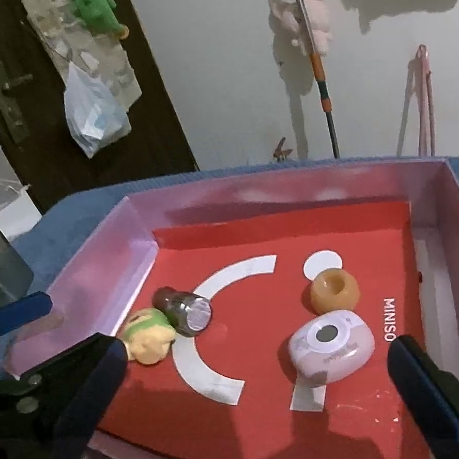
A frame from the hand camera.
the lilac round case depth value: 17.4 cm
the lilac round case width across: 4.9 cm
